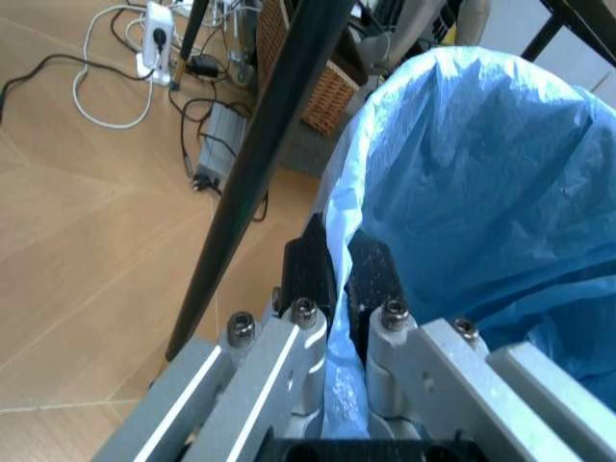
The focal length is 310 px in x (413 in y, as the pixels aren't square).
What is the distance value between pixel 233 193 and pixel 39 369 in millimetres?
439

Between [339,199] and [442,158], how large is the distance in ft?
0.33

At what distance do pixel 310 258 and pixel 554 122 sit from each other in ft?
0.52

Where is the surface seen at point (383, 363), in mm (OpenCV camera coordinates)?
(22, 28, 88)

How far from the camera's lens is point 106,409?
0.54 metres

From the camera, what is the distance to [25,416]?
484 mm

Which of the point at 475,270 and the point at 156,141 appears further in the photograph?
the point at 156,141

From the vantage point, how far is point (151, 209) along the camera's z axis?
0.78 m

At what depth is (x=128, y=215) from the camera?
0.73 meters

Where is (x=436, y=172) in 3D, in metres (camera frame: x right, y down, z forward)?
(0.078, -0.027, 0.186)

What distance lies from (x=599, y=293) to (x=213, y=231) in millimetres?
373

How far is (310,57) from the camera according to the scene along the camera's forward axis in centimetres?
31.2

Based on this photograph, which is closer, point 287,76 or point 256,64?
point 287,76

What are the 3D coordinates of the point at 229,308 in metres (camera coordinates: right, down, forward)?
(-0.185, 0.138, 0.750)

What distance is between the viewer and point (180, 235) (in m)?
0.78

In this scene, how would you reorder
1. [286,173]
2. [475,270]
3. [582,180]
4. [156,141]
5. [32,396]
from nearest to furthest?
[582,180] < [475,270] < [32,396] < [156,141] < [286,173]

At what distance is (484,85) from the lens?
0.16 meters

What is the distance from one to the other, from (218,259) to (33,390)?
374 millimetres

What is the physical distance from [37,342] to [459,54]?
2.290 feet

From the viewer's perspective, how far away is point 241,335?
0.10 metres

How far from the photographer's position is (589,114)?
16.8cm

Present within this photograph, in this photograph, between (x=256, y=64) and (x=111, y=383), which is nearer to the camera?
(x=111, y=383)

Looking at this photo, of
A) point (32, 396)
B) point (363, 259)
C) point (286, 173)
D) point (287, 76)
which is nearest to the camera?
point (363, 259)
